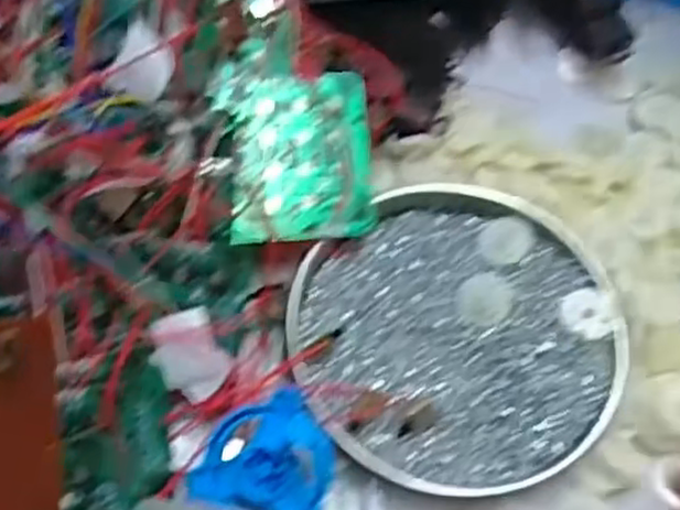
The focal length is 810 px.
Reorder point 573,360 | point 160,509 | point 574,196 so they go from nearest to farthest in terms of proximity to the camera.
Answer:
point 160,509, point 573,360, point 574,196

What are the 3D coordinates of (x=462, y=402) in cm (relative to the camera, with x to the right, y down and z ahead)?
(5.1, 6.2, 34.0)

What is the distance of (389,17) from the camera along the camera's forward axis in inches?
17.48

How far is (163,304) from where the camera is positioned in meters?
0.313

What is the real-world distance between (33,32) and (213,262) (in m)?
0.110

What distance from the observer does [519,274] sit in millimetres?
363

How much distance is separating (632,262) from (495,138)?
9.4 cm

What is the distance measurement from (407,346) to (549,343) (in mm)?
61

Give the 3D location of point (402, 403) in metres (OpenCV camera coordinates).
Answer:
(0.026, 0.062, 0.338)

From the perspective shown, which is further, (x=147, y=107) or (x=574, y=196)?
(x=574, y=196)

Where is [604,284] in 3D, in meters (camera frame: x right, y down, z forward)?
(0.114, 0.013, 0.351)

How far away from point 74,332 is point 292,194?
114mm

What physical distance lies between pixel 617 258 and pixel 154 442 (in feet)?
0.705

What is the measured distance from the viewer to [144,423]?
1.005 feet

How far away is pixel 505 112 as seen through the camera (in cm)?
42.8

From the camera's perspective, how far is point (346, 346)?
35.1 cm

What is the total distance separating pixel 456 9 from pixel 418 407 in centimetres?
22.9

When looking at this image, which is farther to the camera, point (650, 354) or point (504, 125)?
point (504, 125)

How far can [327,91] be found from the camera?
0.361m

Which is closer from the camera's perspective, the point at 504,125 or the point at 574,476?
the point at 574,476

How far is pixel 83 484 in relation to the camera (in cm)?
28.9

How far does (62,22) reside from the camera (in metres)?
0.300

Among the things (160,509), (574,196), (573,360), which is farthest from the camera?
(574,196)
